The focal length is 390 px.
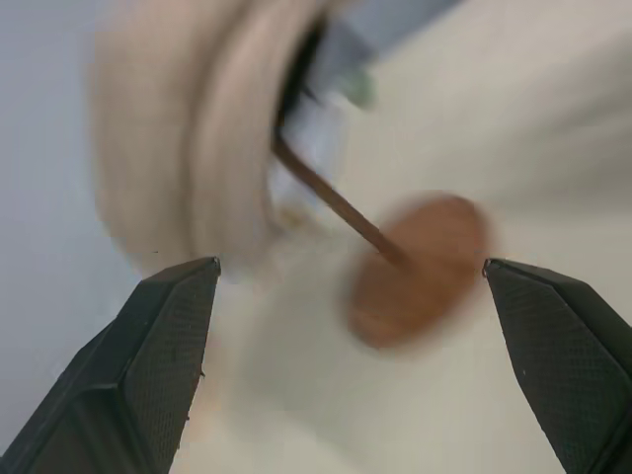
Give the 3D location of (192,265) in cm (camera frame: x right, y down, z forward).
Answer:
(-3.1, 0.7, 9.7)

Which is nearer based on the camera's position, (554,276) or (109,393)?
(109,393)

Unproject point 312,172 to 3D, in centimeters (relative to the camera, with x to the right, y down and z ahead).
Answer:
(-0.2, -3.6, 21.3)

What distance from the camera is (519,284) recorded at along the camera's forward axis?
9.0 centimetres

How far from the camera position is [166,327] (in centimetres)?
6.8

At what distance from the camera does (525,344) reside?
87 mm

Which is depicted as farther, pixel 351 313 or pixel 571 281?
pixel 351 313

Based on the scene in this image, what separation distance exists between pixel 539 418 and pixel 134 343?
8.2 centimetres

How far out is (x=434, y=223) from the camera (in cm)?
33.1

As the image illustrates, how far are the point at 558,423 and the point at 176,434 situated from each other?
7.4 centimetres

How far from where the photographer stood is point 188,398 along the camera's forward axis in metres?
0.081

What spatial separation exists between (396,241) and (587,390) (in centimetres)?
28.6

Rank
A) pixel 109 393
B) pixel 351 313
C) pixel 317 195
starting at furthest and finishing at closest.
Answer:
1. pixel 351 313
2. pixel 317 195
3. pixel 109 393

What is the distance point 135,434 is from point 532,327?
0.262 ft

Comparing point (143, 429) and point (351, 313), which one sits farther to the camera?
point (351, 313)

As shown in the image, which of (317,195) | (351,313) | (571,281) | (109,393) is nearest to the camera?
(109,393)

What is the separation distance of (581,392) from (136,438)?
76 millimetres

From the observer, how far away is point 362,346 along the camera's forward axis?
0.319 metres

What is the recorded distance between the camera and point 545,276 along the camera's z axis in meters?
0.082

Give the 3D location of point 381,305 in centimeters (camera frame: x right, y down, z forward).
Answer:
(5.4, 5.5, 32.1)

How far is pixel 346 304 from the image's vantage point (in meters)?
0.364

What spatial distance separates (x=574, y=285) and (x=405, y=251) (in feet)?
0.850

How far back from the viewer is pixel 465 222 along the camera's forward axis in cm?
30.7
